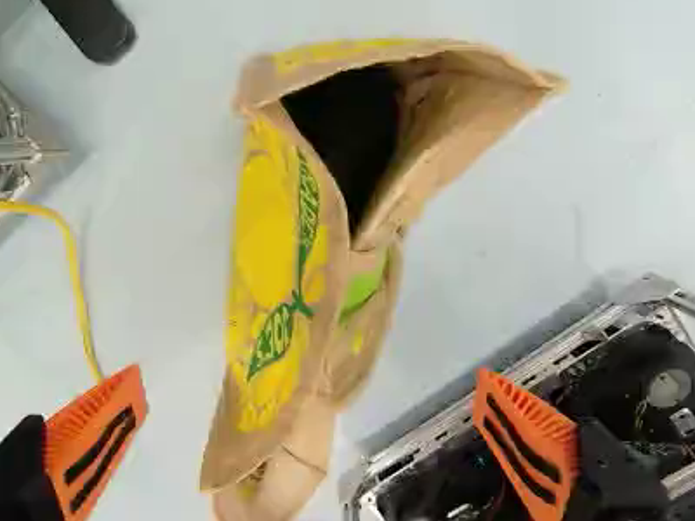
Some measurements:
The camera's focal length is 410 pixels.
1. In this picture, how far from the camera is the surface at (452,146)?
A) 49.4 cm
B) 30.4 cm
B)
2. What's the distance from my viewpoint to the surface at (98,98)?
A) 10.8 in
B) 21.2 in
B)
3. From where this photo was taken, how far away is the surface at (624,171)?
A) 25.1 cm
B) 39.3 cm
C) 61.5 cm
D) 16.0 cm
C)
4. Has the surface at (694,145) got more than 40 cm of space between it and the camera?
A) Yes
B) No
A)
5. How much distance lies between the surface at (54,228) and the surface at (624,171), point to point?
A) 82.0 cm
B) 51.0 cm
A)
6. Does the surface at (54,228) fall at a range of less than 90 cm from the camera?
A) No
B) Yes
B)
